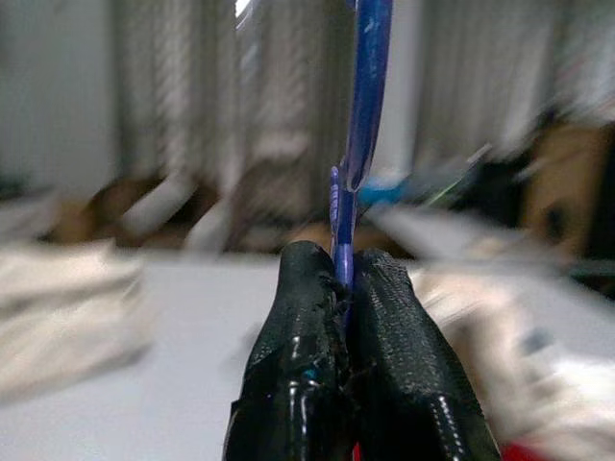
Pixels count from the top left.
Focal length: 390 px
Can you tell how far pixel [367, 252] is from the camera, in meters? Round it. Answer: It's about 0.09 m away.
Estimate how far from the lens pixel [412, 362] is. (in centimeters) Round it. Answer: I'd say 6 cm.
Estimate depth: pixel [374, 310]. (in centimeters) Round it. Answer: 7 cm, roughly.
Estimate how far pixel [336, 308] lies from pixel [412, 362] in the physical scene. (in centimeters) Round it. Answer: Straight line: 2 cm.
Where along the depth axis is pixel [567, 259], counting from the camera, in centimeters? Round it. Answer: Depth: 89 cm.
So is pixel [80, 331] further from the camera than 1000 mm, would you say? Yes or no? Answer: no
